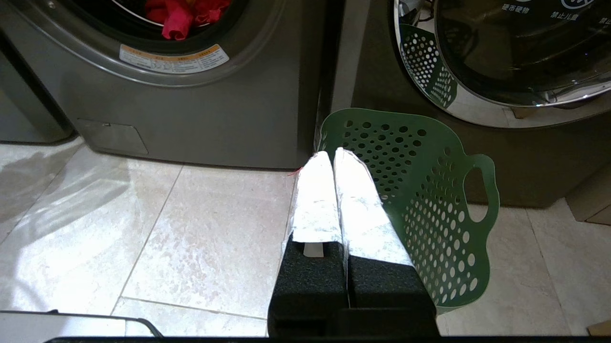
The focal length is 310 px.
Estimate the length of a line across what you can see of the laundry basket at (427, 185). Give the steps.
Actual size ~ 35.6 cm
Endpoints: (373, 110), (489, 269)
Size in pixels = sqrt((489 - 373)**2 + (269 - 110)**2) = 197 px
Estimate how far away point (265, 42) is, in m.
0.602
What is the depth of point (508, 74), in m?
0.568
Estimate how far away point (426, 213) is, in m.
0.705
